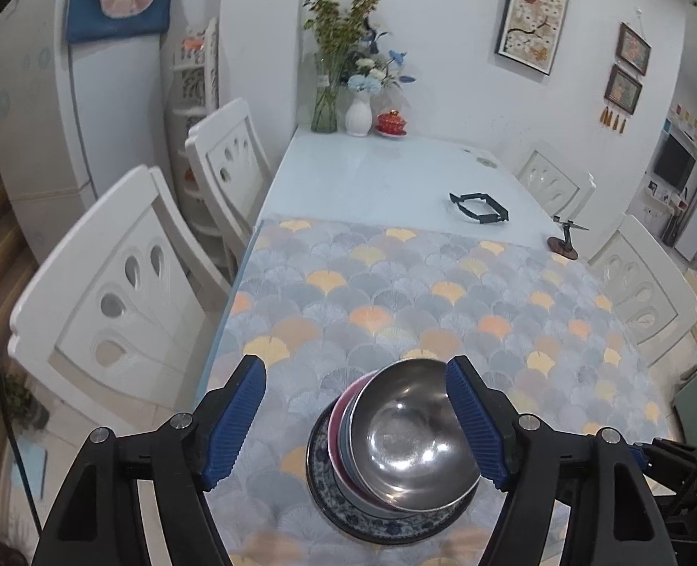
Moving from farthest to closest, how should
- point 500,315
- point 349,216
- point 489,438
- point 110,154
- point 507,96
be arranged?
point 507,96 > point 110,154 > point 349,216 > point 500,315 > point 489,438

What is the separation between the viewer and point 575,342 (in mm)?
411

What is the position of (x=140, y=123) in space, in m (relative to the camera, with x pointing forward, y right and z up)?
(0.784, -0.729, 0.552)

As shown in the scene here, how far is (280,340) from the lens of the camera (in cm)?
36.8

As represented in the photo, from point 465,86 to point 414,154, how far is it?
0.392 m

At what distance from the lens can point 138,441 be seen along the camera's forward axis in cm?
6.5

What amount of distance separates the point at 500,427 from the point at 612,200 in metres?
1.898

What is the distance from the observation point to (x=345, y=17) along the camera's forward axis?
2.348 ft

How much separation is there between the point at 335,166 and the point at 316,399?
0.631 m

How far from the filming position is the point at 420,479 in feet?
0.642

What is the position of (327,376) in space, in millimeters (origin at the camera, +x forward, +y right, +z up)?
(343, -25, -108)

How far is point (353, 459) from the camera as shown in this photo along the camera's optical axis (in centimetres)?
17.3

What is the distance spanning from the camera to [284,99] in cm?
81.3

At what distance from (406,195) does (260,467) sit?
63.3cm

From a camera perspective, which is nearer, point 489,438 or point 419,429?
point 489,438

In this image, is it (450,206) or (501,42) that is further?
(501,42)

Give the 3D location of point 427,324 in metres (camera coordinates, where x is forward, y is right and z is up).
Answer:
(0.414, 0.110, -0.058)

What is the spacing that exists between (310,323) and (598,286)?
2.069ft

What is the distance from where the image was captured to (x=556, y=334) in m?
0.421

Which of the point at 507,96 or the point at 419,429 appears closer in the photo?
the point at 419,429

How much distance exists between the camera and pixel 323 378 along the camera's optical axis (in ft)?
1.117

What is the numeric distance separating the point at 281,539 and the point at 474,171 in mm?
1028

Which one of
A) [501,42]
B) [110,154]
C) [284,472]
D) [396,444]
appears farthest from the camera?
[501,42]
